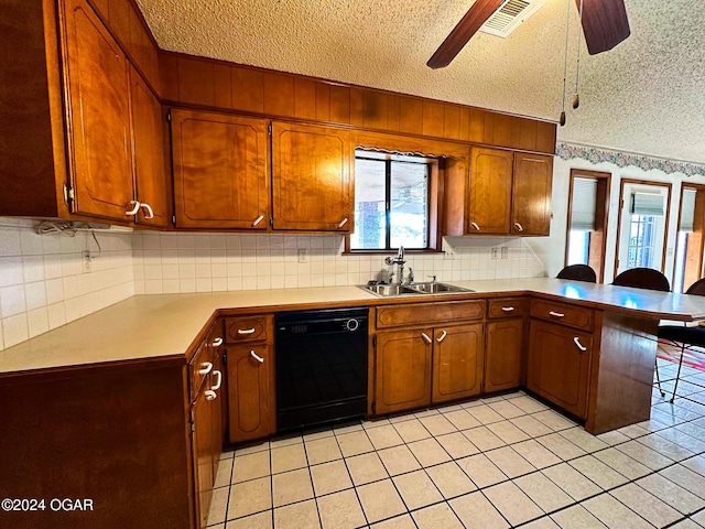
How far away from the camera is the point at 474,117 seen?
8.50ft

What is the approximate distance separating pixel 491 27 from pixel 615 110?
182cm

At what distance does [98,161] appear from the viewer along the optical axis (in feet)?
3.67

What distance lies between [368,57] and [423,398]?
236 cm

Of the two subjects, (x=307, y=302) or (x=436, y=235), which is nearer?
(x=307, y=302)

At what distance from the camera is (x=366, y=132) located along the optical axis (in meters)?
2.29

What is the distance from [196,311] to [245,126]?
47.7 inches

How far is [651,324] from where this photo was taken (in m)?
2.15

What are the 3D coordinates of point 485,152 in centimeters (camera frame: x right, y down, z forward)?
(116, -98, 265)

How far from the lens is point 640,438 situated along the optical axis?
6.60 feet

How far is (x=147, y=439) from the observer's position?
41.0 inches

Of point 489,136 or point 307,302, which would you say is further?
point 489,136

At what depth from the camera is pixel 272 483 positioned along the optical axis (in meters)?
1.62

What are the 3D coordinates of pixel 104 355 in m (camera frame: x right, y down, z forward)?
(-0.83, 0.30, 1.02)

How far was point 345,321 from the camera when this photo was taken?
78.4 inches

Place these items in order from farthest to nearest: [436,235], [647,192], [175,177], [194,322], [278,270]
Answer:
[647,192] → [436,235] → [278,270] → [175,177] → [194,322]

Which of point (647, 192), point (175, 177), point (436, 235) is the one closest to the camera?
point (175, 177)

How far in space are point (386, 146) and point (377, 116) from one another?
8.8 inches

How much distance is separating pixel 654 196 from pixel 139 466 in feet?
18.7

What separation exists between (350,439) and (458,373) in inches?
37.9

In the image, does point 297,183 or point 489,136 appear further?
point 489,136

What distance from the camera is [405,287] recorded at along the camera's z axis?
8.52 ft

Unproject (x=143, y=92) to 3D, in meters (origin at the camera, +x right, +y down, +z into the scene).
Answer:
(-1.08, -0.89, 1.57)
